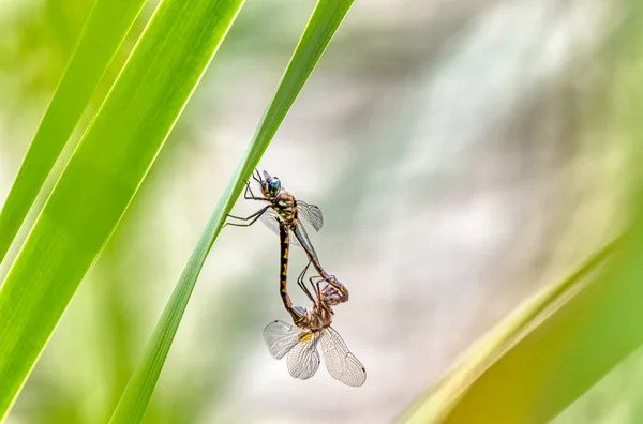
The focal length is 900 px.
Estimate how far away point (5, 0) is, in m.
0.28
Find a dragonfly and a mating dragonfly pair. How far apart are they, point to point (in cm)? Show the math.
Dragonfly: pixel (309, 332), depth ≈ 28.5 cm
Mating dragonfly pair: pixel (316, 292), depth ≈ 28.9 cm
Gap across the image ≈ 1.2 cm
Depth gap = 28.9 - 28.5 = 0.4 cm
Total distance = sqrt(gap across the image^2 + depth gap^2) = sqrt(1.2^2 + 0.4^2) = 1.3 cm
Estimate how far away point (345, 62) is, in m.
0.43
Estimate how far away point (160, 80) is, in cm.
14.8
